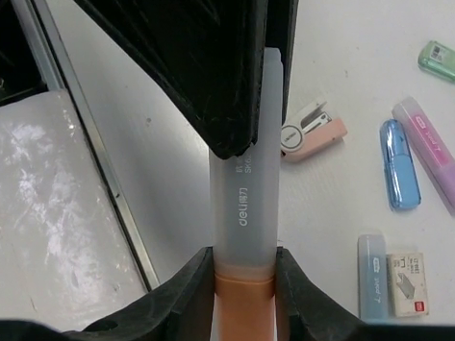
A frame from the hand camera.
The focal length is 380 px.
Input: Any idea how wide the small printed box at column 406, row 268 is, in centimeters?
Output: ~3 cm
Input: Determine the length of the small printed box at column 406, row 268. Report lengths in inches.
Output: ~2 in
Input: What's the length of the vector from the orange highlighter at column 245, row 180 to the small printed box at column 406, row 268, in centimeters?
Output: ~25 cm
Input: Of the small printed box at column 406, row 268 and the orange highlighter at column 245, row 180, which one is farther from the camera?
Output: The small printed box
